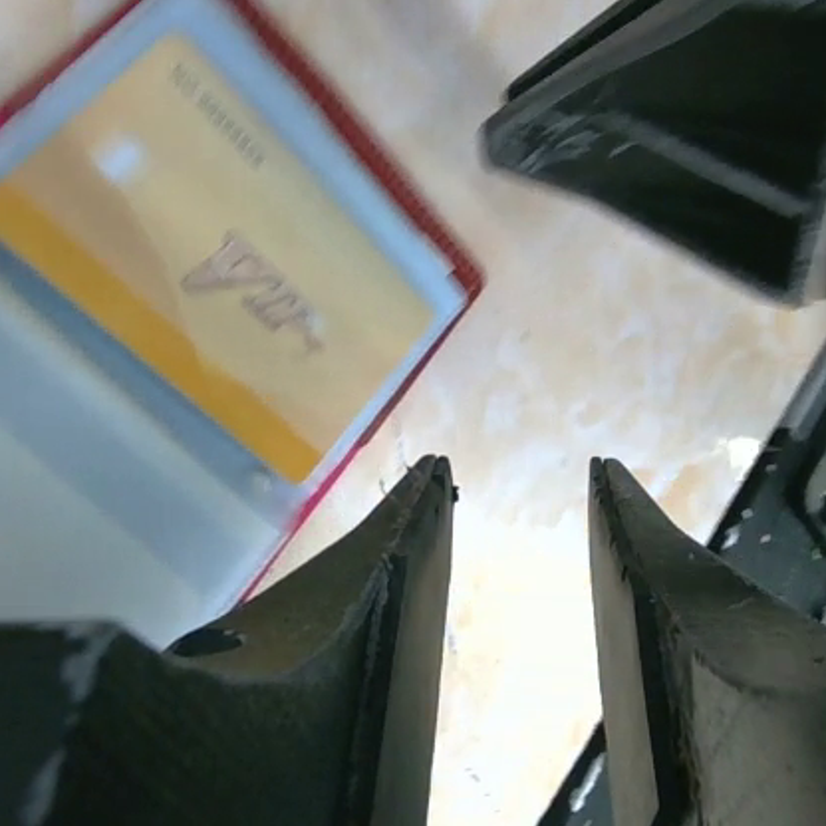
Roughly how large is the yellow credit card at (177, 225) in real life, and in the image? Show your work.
True span ~ 8.9 cm
Opposite edges: (71, 119), (362, 410)
Span in the image = sqrt((362 - 71)**2 + (410 - 119)**2) = 412 px
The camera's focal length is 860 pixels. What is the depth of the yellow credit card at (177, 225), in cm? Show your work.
Depth = focal length * true span / span in the image = 860 * 8.9 / 412 = 18.6 cm
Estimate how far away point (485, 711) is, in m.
0.243
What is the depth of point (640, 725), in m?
0.088
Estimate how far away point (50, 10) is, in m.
0.171
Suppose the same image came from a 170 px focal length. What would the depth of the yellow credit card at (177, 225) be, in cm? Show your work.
Depth = focal length * true span / span in the image = 170 * 8.9 / 412 = 3.7 cm
